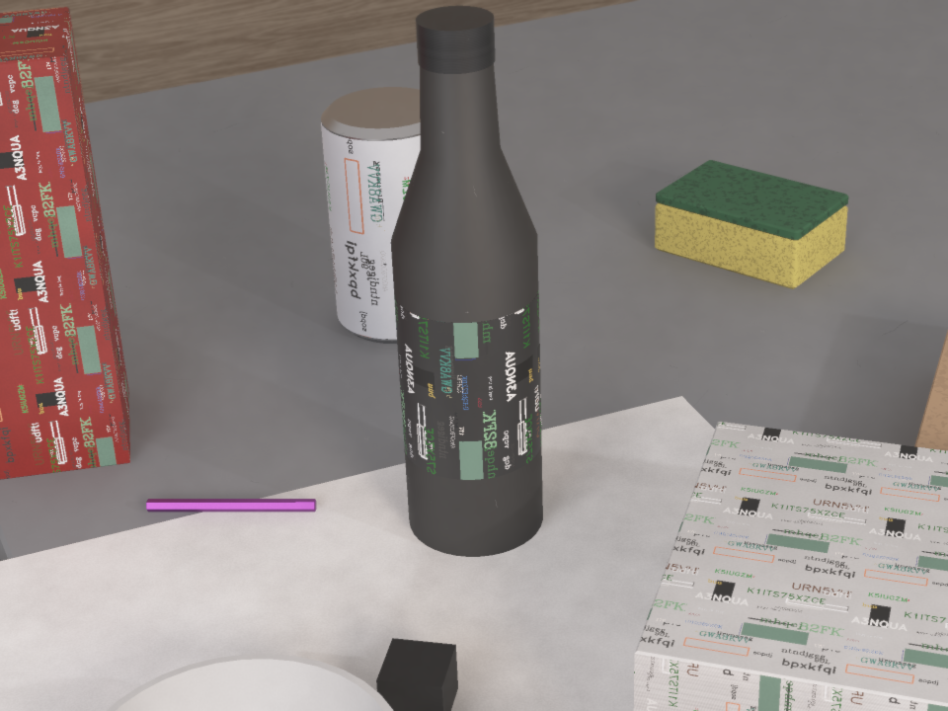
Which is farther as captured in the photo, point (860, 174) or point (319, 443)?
point (860, 174)

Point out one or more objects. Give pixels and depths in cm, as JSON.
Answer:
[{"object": "sponge", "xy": [750, 223], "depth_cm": 94.7}]

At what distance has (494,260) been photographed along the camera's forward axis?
2.225ft

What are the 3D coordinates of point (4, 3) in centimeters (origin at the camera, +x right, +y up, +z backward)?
(-83.4, 62.5, -305.8)

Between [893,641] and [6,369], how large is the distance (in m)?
0.416

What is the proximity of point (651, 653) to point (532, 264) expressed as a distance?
178 mm

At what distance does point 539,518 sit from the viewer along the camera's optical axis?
0.759m

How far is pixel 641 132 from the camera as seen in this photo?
1.155m

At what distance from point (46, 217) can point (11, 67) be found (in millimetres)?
69

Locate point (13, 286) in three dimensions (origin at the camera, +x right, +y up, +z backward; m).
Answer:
(-0.205, 0.030, -0.765)

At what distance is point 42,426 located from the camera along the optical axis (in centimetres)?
80.1

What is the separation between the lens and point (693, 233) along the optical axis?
3.200 feet

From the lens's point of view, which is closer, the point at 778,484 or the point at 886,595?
the point at 886,595

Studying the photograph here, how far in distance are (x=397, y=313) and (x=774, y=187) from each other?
0.350m

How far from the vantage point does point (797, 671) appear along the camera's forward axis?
0.580 metres

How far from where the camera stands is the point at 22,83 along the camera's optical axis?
2.368 ft

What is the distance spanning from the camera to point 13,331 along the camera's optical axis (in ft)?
2.544

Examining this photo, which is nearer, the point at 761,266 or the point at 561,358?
the point at 561,358
